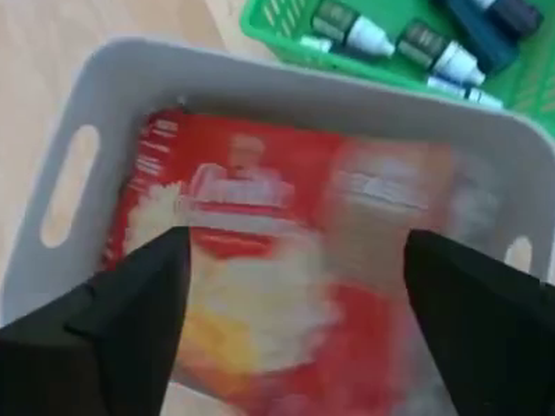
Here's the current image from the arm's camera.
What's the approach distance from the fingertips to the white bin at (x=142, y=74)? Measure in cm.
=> 11.0
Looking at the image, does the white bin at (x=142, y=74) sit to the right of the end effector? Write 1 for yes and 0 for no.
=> 0
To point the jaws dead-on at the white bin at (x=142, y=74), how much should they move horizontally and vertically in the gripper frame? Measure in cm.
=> 6.0 to the left, 2.4 up
